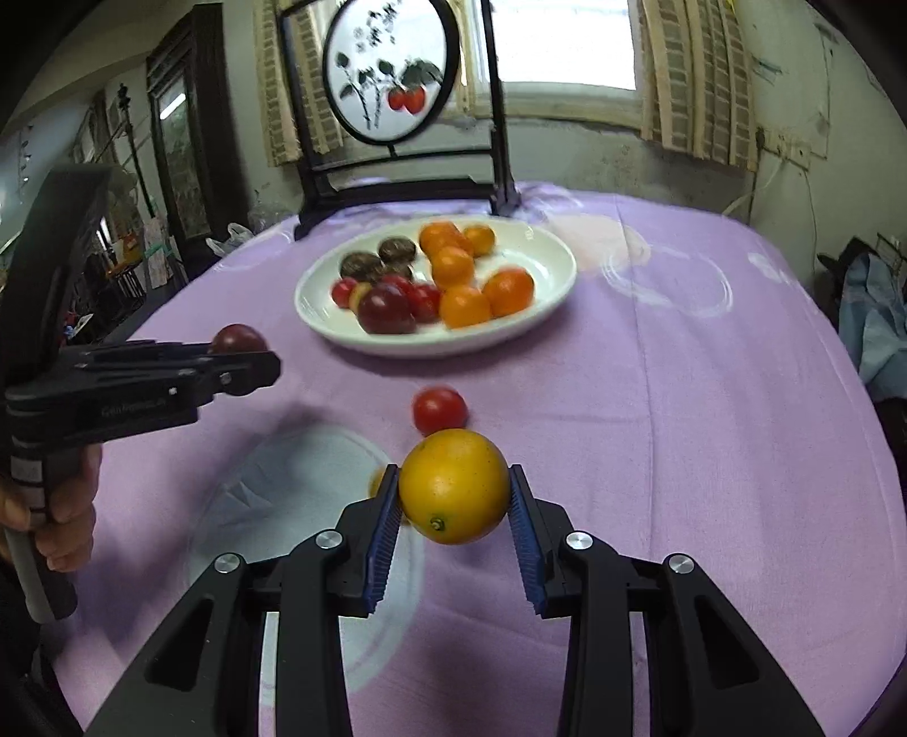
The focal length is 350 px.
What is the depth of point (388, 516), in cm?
9.2
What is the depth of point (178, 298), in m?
0.415
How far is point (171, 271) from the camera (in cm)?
136.9
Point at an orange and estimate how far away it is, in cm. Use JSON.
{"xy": [453, 485], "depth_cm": 9.8}
